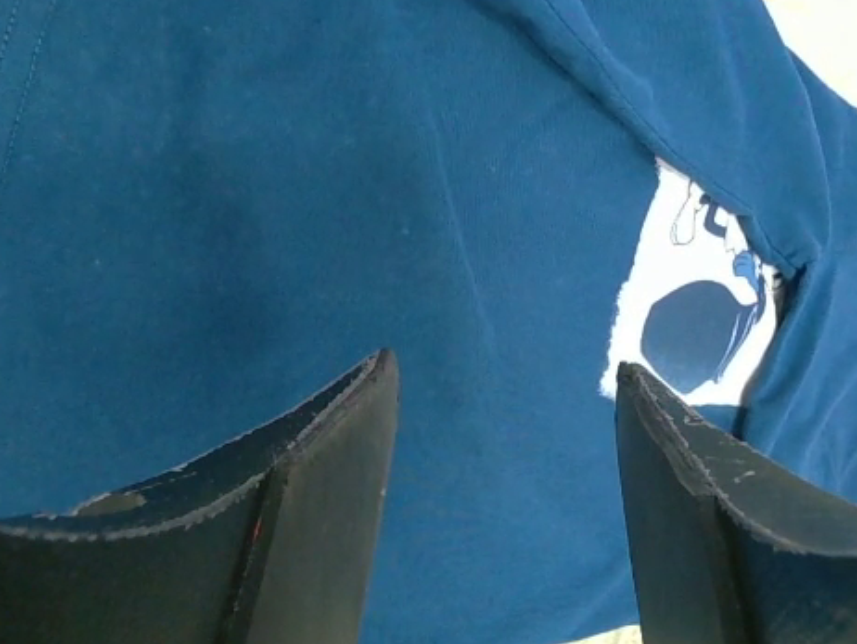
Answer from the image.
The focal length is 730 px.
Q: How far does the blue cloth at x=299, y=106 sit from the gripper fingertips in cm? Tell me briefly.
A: Distance from the fingertips to the blue cloth at x=299, y=106: 11.5cm.
